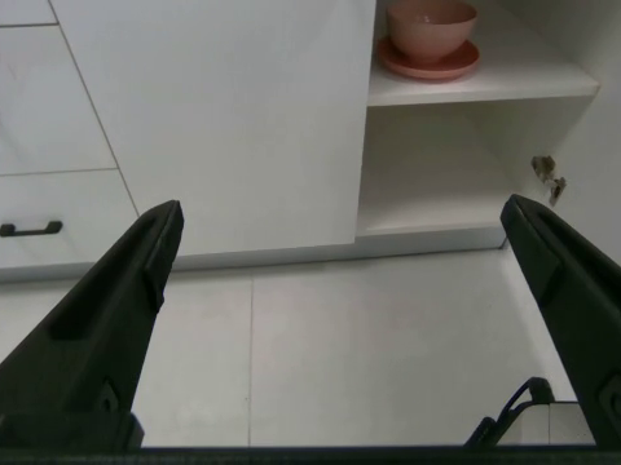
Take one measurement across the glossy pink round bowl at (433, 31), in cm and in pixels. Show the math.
Actual size ≈ 12.2 cm
Endpoints: (390, 31), (470, 31)
Size in pixels = 470 - 390 = 80 px
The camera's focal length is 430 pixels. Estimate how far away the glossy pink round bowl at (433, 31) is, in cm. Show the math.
Distance = focal length * actual size / size in pixels = 430 * 12.2 / 80 = 65.6 cm
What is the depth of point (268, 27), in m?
0.524
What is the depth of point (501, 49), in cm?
73.6
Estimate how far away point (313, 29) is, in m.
0.528
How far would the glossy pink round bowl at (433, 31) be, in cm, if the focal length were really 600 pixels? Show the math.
Distance = focal length * actual size / size in pixels = 600 * 12.2 / 80 = 91.5 cm
